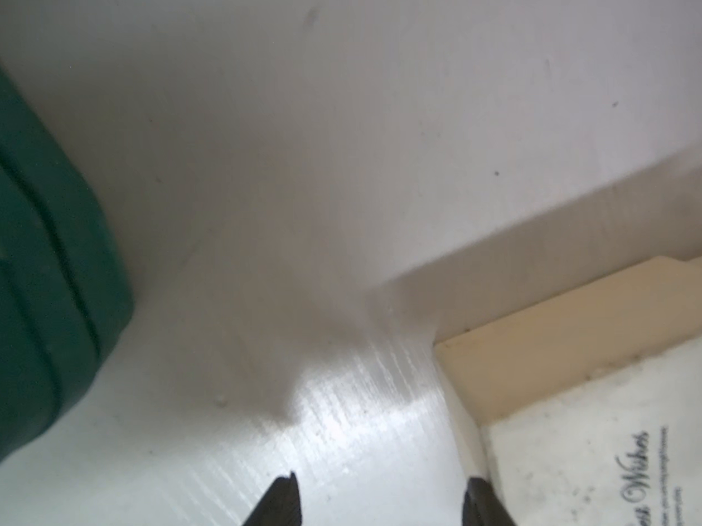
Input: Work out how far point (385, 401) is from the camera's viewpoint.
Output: About 11.0 centimeters from the camera.
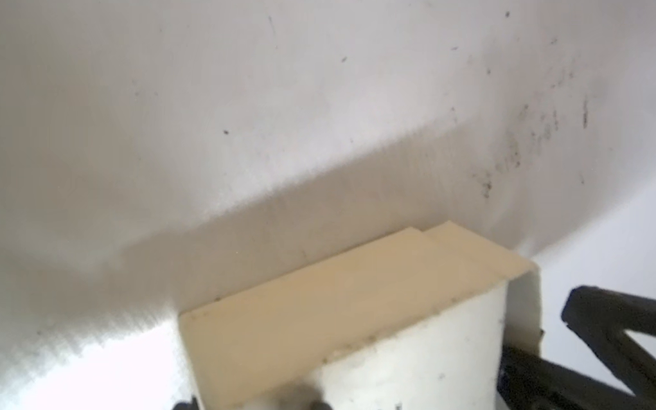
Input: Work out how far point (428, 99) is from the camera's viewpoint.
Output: About 12.9 centimeters from the camera.
